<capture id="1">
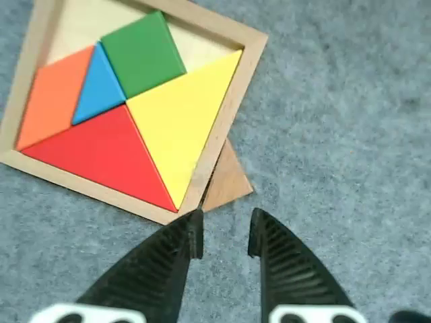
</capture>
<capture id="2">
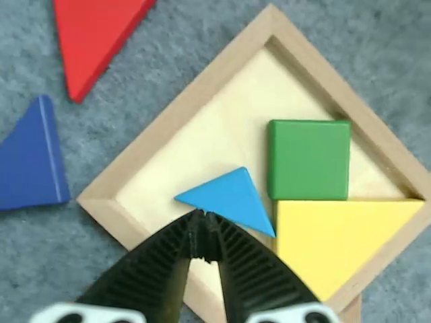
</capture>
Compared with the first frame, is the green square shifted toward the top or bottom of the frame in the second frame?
Bottom.
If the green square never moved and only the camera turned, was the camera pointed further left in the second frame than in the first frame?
Yes.
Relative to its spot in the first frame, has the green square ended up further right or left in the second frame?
Right.
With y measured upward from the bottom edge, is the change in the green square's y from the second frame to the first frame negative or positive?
Positive.
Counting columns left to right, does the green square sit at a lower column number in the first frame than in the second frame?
Yes.
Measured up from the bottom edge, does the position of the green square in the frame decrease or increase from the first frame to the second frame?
Decrease.
